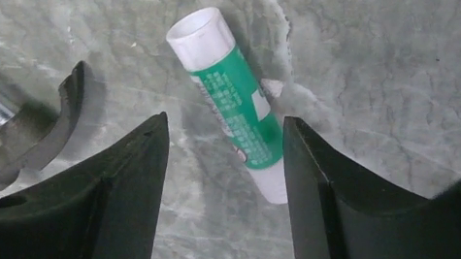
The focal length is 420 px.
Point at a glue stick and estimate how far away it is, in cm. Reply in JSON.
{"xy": [201, 37], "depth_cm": 13.1}
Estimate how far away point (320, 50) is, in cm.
15.3
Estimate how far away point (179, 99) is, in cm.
16.5
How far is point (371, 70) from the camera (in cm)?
15.8
